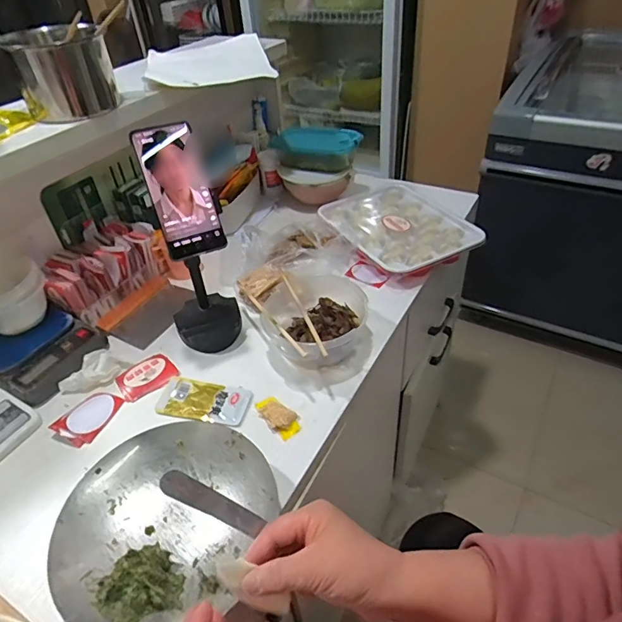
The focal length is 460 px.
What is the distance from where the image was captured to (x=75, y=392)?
66.2 centimetres

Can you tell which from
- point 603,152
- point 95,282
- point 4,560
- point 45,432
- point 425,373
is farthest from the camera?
point 425,373

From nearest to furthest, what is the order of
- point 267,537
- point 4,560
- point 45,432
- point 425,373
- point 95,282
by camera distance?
point 267,537
point 4,560
point 45,432
point 95,282
point 425,373

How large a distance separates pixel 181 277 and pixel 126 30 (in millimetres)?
1841

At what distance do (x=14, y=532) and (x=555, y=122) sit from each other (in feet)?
4.934

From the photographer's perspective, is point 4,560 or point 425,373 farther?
point 425,373

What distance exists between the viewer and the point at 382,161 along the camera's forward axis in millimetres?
1834

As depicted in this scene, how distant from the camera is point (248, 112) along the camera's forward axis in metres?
1.135

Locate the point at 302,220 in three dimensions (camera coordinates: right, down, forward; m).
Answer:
(-0.018, -0.187, 0.954)

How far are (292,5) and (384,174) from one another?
0.714 metres

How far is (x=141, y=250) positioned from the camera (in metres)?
0.814

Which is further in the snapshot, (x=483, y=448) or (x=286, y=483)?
(x=483, y=448)

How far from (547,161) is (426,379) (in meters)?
0.776

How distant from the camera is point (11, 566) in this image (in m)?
0.501

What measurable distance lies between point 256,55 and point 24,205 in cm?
51.3

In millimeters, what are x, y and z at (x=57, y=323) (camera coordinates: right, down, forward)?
(-403, 21, 733)

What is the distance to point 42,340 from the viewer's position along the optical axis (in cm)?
70.4

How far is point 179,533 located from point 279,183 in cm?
76.9

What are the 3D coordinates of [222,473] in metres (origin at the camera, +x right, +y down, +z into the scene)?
(-0.102, 0.186, 0.529)

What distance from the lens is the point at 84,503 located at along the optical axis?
0.498 metres

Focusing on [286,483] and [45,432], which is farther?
[45,432]

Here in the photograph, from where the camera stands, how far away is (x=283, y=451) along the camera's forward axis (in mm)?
571

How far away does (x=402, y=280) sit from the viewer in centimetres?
81.3
